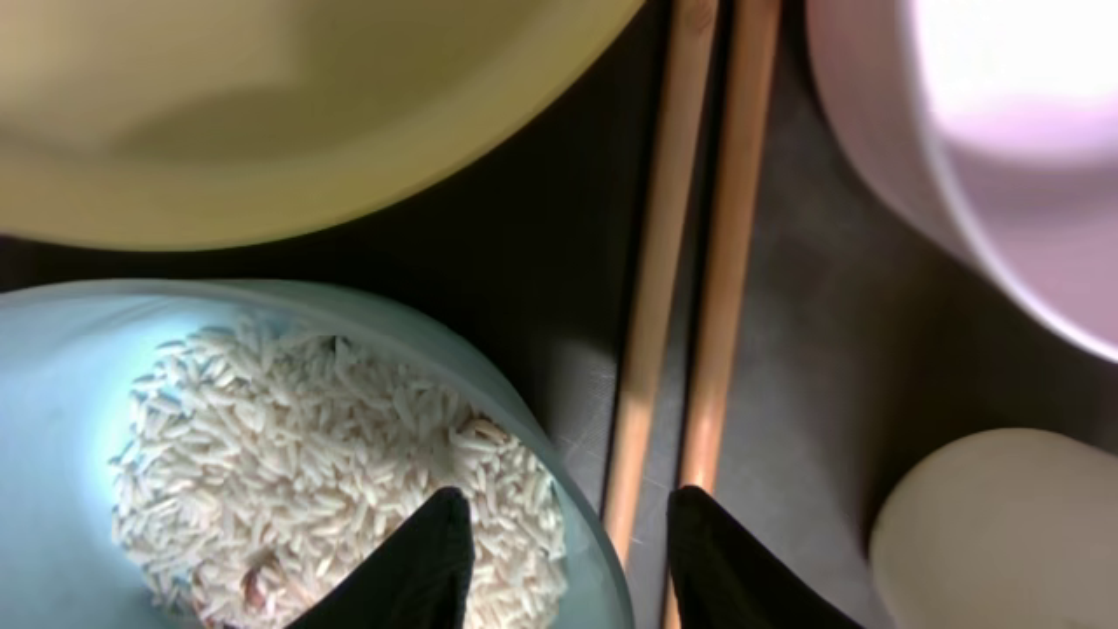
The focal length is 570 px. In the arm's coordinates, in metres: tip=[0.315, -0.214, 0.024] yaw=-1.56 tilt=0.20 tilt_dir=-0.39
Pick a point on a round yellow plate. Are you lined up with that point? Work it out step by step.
Round yellow plate: at (219, 123)
Spot straight below the gripper: (551, 461)
Offset right in the image ≈ -0.060 m
Offset up in the image ≈ 0.064 m
Image right, in the arm's axes = (cos(yaw), sin(yaw)) = (cos(-1.56), sin(-1.56)) = (0.011, -1.000)
Image up, in the arm's axes = (-sin(yaw), cos(yaw)) = (1.000, 0.011)
Move = offset right · image right + offset up · image up = -0.060 · (0.011, -1.000) + 0.064 · (1.000, 0.011) = (0.063, 0.061) m
New position = tip + move = (0.315, -0.214) + (0.063, 0.061) = (0.378, -0.153) m
Length of the move = √(0.063² + 0.061²) = 0.088 m
Lined up (within 0.02 m)? 0.088 ≥ 0.02, so no
